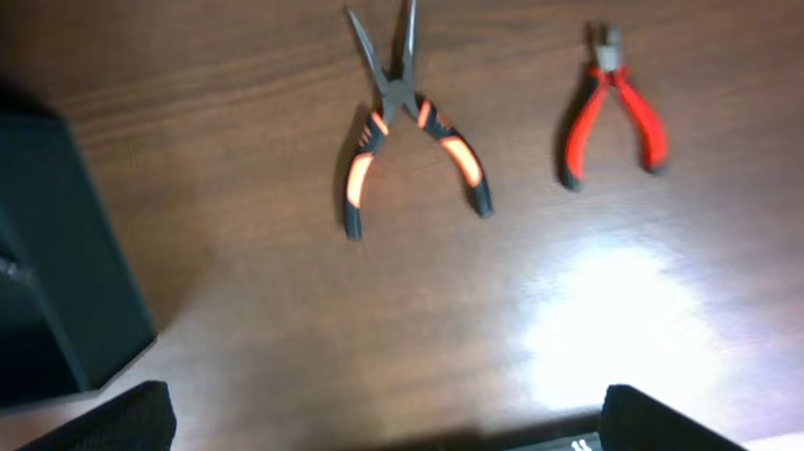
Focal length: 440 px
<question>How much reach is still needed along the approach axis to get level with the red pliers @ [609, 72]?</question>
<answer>0.251 meters ahead.</answer>
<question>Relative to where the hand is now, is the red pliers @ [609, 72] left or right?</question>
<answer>From what I can see, right.</answer>
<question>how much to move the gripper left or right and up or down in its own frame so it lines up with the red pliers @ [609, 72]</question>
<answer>It's 0.151 meters to the right and 0.053 meters up.</answer>
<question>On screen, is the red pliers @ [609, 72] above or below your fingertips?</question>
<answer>The red pliers @ [609, 72] appears above the fingertips in the picture.</answer>
